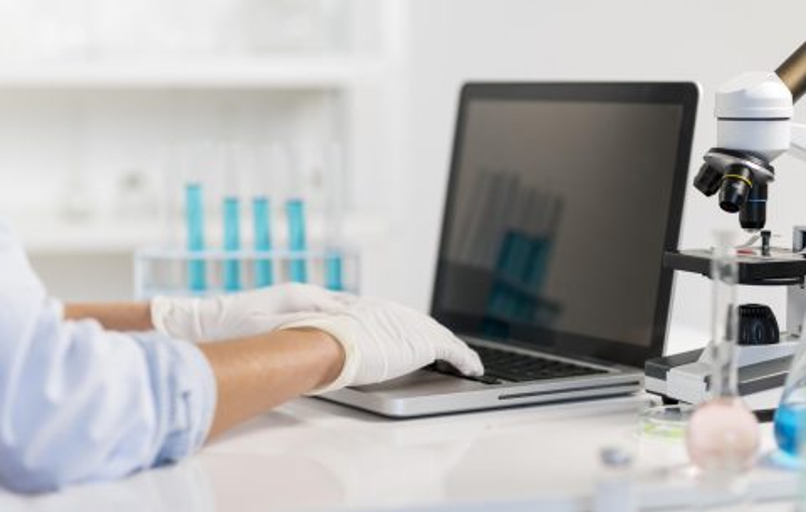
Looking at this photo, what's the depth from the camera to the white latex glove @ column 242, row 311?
~1.65 m
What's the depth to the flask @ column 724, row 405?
~1.34 m
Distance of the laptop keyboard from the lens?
~1.66 m
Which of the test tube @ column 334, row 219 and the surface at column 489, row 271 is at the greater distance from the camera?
the test tube @ column 334, row 219
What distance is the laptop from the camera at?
~1.80 m
